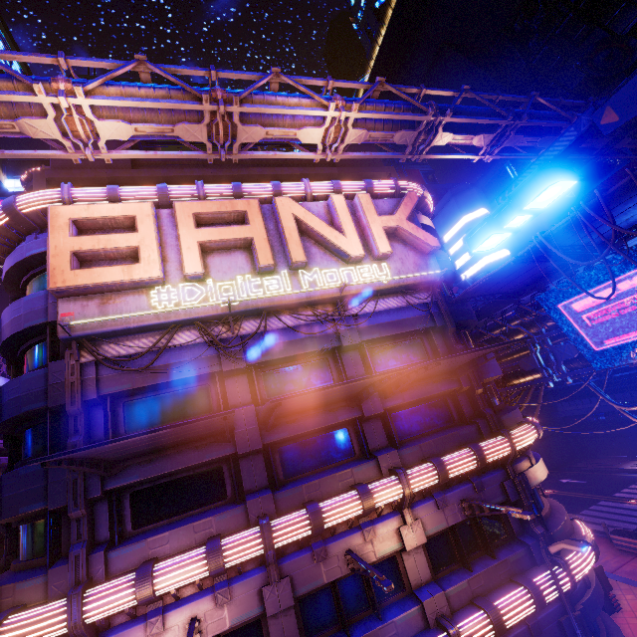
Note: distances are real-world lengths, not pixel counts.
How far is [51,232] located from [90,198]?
262 cm

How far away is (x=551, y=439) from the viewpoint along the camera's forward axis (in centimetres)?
3931

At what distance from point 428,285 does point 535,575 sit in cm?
1194

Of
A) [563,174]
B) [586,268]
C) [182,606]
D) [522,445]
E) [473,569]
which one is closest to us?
[563,174]

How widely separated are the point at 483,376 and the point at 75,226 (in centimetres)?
1792

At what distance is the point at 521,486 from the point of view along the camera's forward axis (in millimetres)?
13047

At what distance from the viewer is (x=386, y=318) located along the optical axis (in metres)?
14.9

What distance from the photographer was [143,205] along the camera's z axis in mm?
12102

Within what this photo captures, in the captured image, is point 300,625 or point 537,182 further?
point 300,625

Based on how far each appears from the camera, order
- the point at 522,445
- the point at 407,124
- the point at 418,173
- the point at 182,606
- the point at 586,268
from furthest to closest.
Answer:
the point at 418,173
the point at 407,124
the point at 586,268
the point at 522,445
the point at 182,606

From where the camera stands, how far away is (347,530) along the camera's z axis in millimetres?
11234

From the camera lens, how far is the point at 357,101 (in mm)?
13734

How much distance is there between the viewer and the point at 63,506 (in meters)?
9.37

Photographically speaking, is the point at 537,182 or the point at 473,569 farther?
the point at 473,569

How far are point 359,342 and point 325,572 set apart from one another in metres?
8.23

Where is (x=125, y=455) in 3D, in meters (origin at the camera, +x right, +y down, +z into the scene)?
(-5.98, 4.25, 9.88)

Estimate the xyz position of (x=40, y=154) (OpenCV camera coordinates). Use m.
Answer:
(-10.28, -6.05, 11.77)

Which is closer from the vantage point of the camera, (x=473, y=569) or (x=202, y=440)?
(x=202, y=440)

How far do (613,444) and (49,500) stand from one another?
161 feet

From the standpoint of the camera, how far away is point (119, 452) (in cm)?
923

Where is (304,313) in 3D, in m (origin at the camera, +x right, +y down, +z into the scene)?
(-0.62, -0.23, 13.64)

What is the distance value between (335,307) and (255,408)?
545 centimetres

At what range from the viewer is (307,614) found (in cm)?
1054
